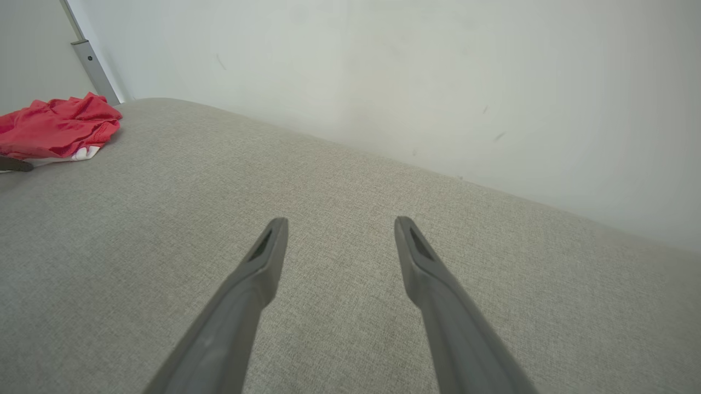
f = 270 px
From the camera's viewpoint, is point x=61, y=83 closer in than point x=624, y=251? nope
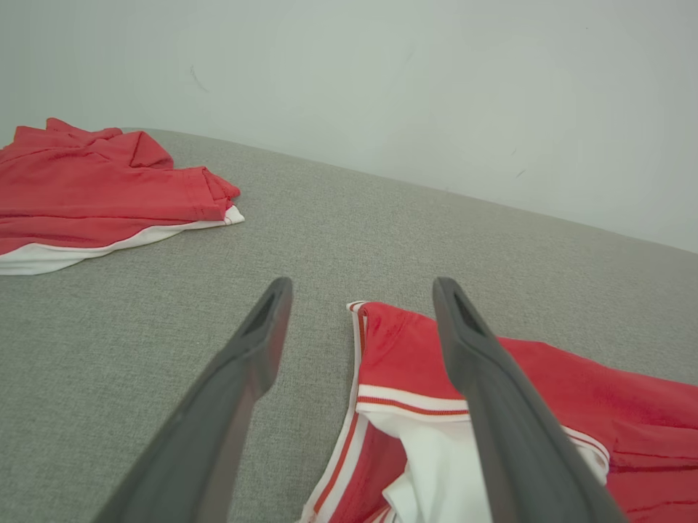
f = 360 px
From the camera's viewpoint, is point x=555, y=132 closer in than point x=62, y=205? nope
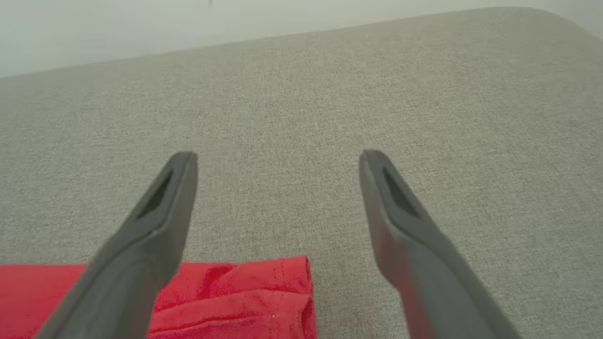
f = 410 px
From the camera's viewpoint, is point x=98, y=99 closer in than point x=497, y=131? nope
